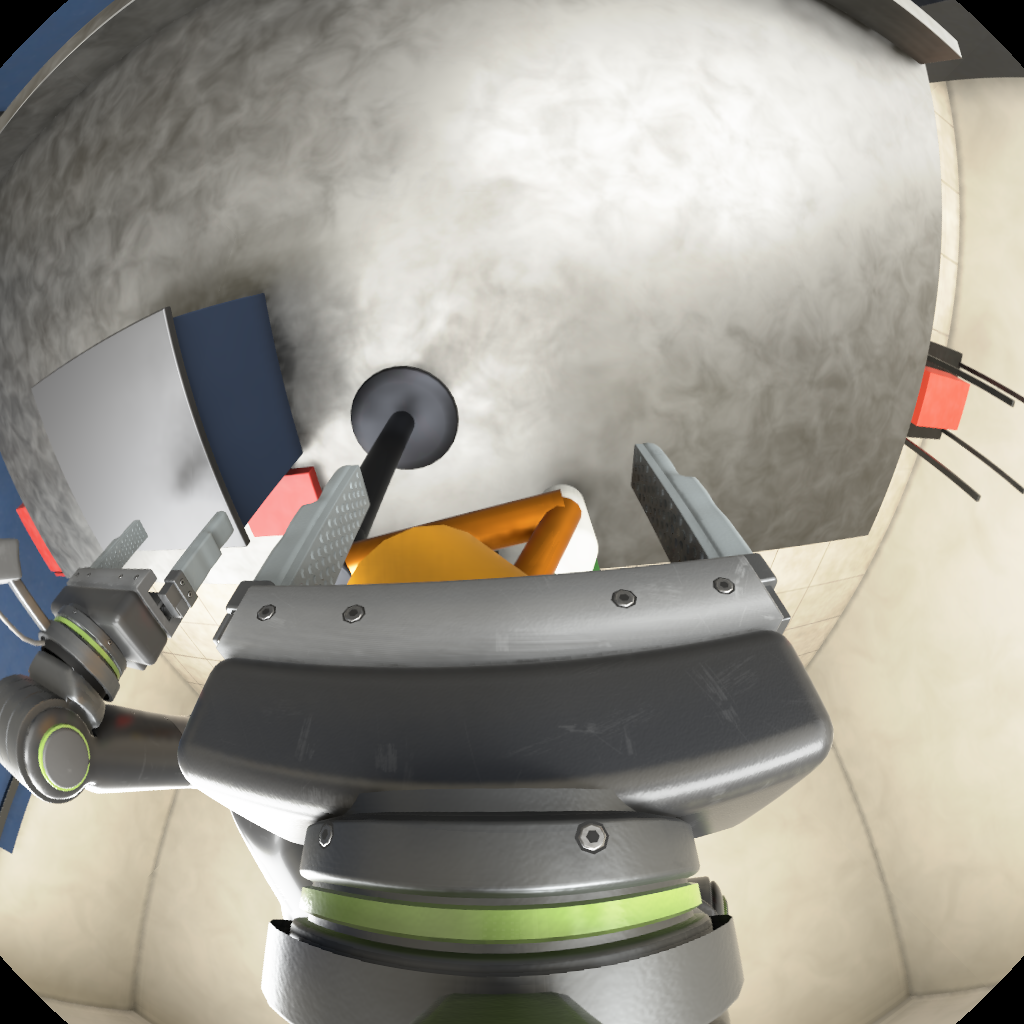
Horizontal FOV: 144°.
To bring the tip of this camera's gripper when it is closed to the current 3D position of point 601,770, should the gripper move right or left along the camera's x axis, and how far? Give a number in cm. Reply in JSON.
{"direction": "right", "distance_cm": 1.8}

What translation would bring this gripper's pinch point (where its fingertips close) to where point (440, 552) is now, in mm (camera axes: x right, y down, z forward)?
(-23, 32, 2)

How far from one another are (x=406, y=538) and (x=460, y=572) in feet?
0.133

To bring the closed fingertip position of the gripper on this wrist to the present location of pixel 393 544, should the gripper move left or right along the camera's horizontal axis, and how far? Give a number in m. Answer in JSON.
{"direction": "left", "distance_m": 0.046}

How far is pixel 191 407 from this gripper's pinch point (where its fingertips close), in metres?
0.293

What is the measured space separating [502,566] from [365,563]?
0.203 feet

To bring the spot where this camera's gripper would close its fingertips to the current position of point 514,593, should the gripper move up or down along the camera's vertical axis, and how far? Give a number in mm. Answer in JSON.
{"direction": "down", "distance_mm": 30}

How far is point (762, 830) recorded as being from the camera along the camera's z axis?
67.04 inches

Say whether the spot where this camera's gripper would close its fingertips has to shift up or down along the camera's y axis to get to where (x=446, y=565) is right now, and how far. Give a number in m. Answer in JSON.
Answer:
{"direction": "down", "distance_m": 0.036}

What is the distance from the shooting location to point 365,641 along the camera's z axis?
0.066 metres

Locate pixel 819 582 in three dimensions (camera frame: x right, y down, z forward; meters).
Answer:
(1.865, 0.428, 1.965)

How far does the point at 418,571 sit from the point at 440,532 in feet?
0.111

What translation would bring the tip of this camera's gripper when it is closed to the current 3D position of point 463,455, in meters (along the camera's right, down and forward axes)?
(-0.055, -0.056, 0.349)

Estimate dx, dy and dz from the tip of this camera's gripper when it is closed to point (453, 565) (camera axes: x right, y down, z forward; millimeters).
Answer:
(-17, 36, -7)

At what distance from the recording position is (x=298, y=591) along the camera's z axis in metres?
0.077

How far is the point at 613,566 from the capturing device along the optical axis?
24.78 inches

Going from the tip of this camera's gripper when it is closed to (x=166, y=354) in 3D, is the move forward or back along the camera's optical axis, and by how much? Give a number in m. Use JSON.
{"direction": "forward", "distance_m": 0.070}

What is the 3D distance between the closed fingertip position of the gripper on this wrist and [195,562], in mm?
227

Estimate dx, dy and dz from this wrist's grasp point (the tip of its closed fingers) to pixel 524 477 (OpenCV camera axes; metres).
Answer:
(0.022, -0.030, 0.371)

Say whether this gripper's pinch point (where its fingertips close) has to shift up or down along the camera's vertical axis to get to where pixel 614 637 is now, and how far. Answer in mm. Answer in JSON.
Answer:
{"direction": "down", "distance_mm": 36}
